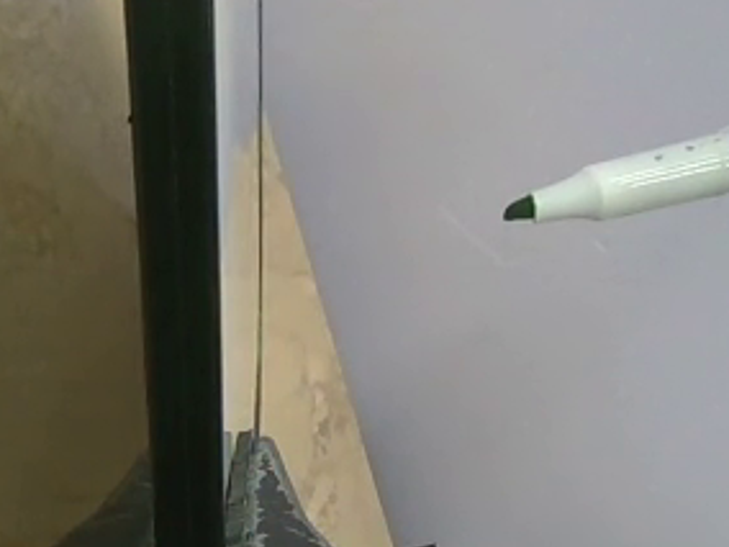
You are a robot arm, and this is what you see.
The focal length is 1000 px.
**Question:** How far is point (x=121, y=52) from me, looking through this camera (centimeters)? A rough figure will do.
**Answer:** 49 cm.

**Question:** how far is it point (x=378, y=14) to point (x=589, y=98)
I need it in centimeters. A rough figure will do.
**Answer:** 15 cm.

**Question:** Point (x=80, y=306) vs point (x=589, y=98), which is nearer the lens?
**Answer:** Point (x=80, y=306).

**Question:** Can you estimate how far point (x=417, y=252) is from point (x=689, y=8) (centimeters)? A rough figure will do.
**Answer:** 22 cm.

